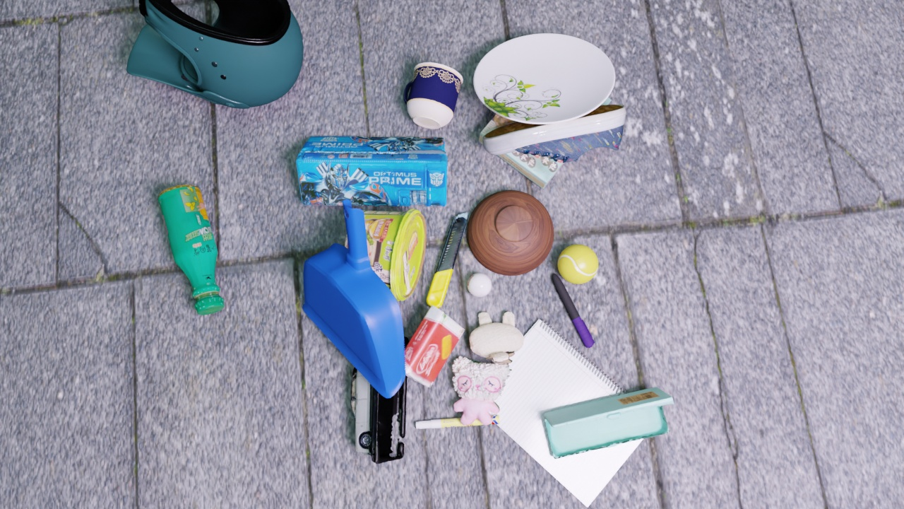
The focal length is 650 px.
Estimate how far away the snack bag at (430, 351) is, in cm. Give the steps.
Opposite edges: (449, 316), (411, 378)
Actual span ~ 11.4 cm
Span in pixels = sqrt((449 - 411)**2 + (378 - 316)**2) = 73 px
Depth = focal length * actual span / span in pixels = 650 * 11.4 / 73 = 101.5 cm
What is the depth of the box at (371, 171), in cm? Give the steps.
Opposite edges: (295, 170), (447, 171)
Actual span ~ 25.9 cm
Span in pixels = sqrt((447 - 295)**2 + (171 - 170)**2) = 152 px
Depth = focal length * actual span / span in pixels = 650 * 25.9 / 152 = 110.8 cm
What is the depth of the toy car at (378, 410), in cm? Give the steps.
Opposite edges: (354, 369), (401, 458)
Actual span ~ 15.7 cm
Span in pixels = sqrt((401 - 354)**2 + (458 - 369)**2) = 101 px
Depth = focal length * actual span / span in pixels = 650 * 15.7 / 101 = 101.0 cm
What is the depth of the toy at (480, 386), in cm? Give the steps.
Opposite edges: (464, 356), (464, 425)
Actual span ~ 10.7 cm
Span in pixels = 425 - 356 = 69 px
Depth = focal length * actual span / span in pixels = 650 * 10.7 / 69 = 100.8 cm
